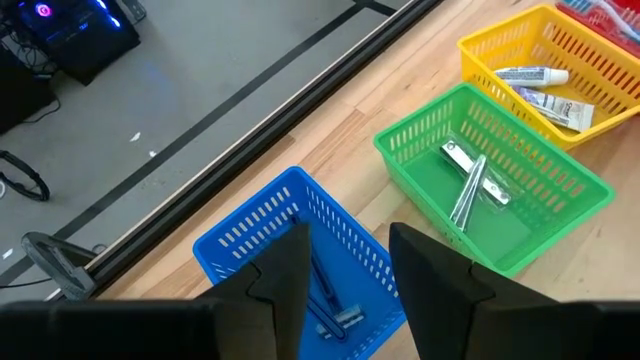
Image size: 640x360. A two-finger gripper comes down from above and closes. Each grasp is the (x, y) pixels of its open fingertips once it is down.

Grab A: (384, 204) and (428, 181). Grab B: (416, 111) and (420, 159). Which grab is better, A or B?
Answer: A

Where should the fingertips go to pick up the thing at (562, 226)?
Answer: [[517, 211], [567, 282]]

